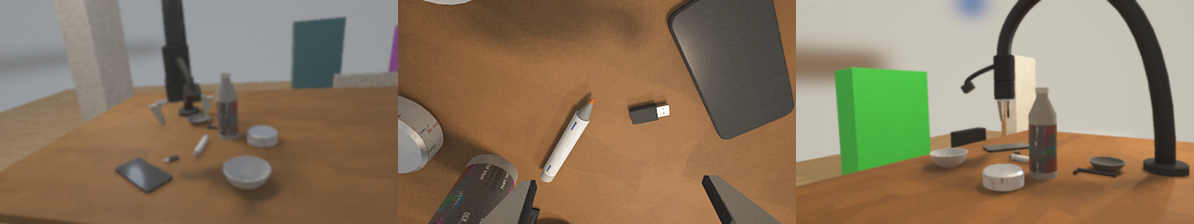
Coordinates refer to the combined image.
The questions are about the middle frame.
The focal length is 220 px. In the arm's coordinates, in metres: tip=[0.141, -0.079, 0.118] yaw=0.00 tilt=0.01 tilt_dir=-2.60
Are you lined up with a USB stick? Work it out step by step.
USB stick: at (648, 112)
Spot straight below the gripper: (609, 89)
Gap right in the picture ≈ 0.040 m
Gap up in the picture ≈ -0.023 m
Picture right, in the arm's axes = (cos(yaw), sin(yaw)) = (cos(0.00), sin(0.00)) = (1.000, 0.000)
Picture up, in the arm's axes = (-sin(yaw), cos(yaw)) = (0.000, 1.000)
Move = gap right * picture right + gap up * picture up = 0.040 * (1.000, 0.000) + (-0.023) * (0.000, 1.000) = (0.040, -0.023) m
Goal = tip + move = (0.141, -0.079) + (0.040, -0.023) = (0.181, -0.102) m
Length of the move = sqrt(0.040^2 + (-0.023)^2) = 0.046 m
Lined up (within 0.02 m)? 0.046 >= 0.02, so no
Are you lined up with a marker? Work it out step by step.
Marker: at (567, 142)
Spot straight below the gripper: (609, 89)
Gap right in the picture ≈ -0.045 m
Gap up in the picture ≈ -0.053 m
Picture right, in the arm's axes = (cos(yaw), sin(yaw)) = (cos(0.00), sin(0.00)) = (1.000, 0.000)
Picture up, in the arm's axes = (-sin(yaw), cos(yaw)) = (0.000, 1.000)
Move = gap right * picture right + gap up * picture up = -0.045 * (1.000, 0.000) + (-0.053) * (0.000, 1.000) = (-0.045, -0.053) m
Goal = tip + move = (0.141, -0.079) + (-0.045, -0.053) = (0.096, -0.132) m
Length of the move = sqrt((-0.045)^2 + (-0.053)^2) = 0.070 m
Lined up (within 0.02 m)? 0.070 >= 0.02, so no
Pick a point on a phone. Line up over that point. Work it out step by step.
Phone: at (734, 61)
Spot straight below the gripper: (609, 89)
Gap right in the picture ≈ 0.112 m
Gap up in the picture ≈ 0.029 m
Picture right, in the arm's axes = (cos(yaw), sin(yaw)) = (cos(0.00), sin(0.00)) = (1.000, 0.000)
Picture up, in the arm's axes = (-sin(yaw), cos(yaw)) = (0.000, 1.000)
Move = gap right * picture right + gap up * picture up = 0.112 * (1.000, 0.000) + 0.029 * (0.000, 1.000) = (0.112, 0.029) m
Goal = tip + move = (0.141, -0.079) + (0.112, 0.029) = (0.253, -0.050) m
Length of the move = sqrt(0.112^2 + 0.029^2) = 0.116 m
Lined up before the move (within 0.02 m)? 0.116 >= 0.02, so no
